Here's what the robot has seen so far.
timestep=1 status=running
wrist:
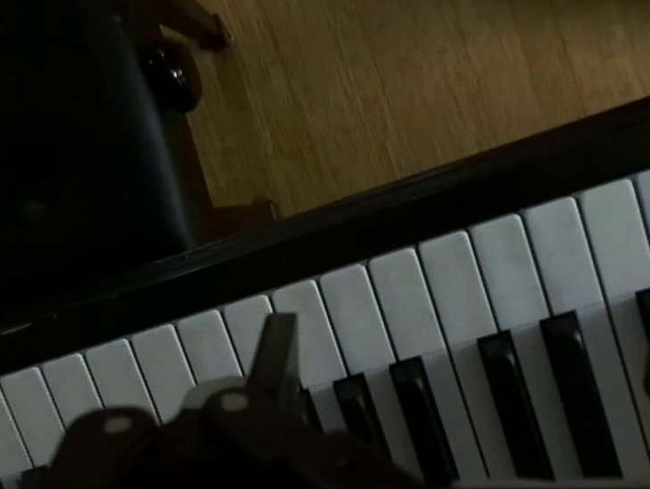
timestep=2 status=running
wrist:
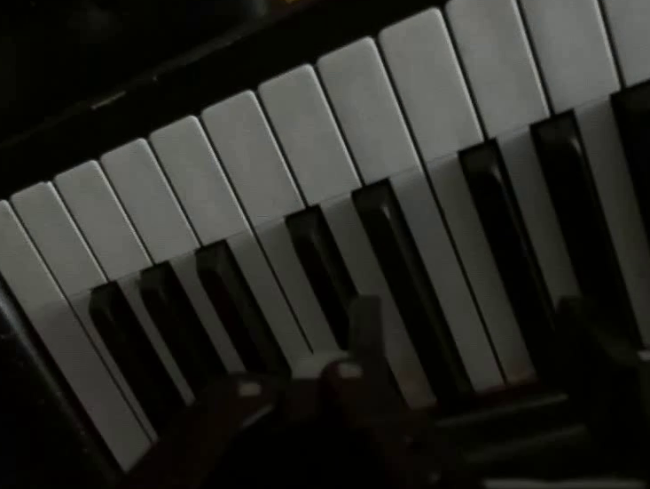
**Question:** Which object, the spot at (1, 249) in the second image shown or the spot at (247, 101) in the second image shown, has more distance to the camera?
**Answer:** The spot at (1, 249) in the second image shown.

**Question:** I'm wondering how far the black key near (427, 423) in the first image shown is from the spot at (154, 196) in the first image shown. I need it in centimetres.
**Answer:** 40 cm.

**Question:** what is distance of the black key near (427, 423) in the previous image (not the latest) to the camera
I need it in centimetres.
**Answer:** 29 cm.

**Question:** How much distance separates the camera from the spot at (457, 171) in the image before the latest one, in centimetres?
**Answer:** 31 cm.

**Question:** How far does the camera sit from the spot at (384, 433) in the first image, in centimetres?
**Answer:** 30 cm.

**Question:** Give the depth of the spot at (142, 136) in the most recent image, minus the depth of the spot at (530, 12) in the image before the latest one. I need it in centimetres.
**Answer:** -71 cm.

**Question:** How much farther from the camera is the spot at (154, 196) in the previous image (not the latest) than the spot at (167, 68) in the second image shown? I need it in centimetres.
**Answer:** 34 cm.

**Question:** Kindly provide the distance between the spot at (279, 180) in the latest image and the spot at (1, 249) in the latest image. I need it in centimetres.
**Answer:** 13 cm.

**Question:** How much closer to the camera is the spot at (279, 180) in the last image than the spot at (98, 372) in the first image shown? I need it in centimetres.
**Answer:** 6 cm.

